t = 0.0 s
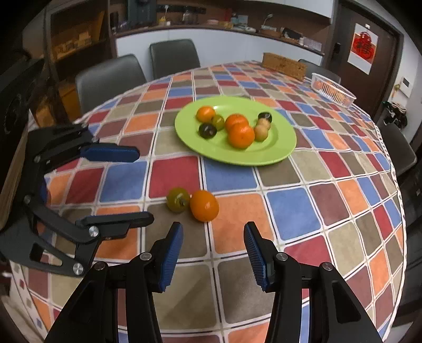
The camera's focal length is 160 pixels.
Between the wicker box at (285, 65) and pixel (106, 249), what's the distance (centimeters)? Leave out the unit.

100.3

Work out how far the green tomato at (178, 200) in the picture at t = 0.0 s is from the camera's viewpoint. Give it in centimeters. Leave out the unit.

16.8

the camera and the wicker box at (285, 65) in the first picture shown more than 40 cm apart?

Yes

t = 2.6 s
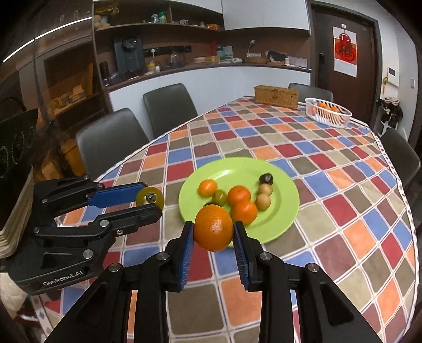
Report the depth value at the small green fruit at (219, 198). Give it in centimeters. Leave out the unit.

27.3

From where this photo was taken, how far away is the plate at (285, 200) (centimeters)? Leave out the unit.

26.9

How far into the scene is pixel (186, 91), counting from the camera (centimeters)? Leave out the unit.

107.2

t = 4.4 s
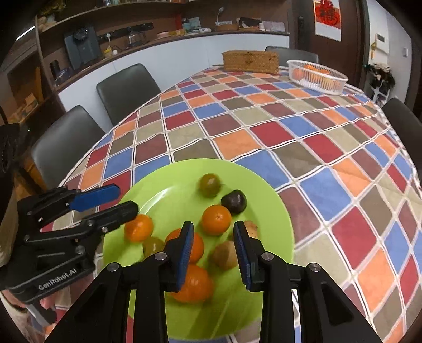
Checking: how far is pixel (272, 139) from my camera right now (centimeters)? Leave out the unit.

26.8

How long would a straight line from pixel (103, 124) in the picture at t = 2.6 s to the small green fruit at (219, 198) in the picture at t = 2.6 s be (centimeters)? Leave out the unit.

78.6

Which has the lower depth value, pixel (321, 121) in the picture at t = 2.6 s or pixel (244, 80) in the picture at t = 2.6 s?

pixel (321, 121) in the picture at t = 2.6 s

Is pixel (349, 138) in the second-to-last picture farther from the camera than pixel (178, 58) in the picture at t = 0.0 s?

No

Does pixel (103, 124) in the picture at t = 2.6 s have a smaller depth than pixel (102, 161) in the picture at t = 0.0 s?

No

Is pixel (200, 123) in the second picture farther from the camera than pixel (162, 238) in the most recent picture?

Yes

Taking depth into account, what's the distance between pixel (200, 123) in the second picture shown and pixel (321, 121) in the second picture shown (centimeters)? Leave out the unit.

55.6

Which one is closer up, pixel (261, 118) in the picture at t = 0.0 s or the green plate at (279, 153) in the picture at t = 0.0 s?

green plate at (279, 153) in the picture at t = 0.0 s

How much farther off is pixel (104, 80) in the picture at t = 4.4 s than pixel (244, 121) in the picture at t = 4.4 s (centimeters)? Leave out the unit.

31.0

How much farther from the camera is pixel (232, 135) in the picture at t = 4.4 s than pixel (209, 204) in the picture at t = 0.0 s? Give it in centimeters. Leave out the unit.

12.5

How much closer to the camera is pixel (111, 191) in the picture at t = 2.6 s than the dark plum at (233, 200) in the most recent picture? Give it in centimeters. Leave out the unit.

4.2

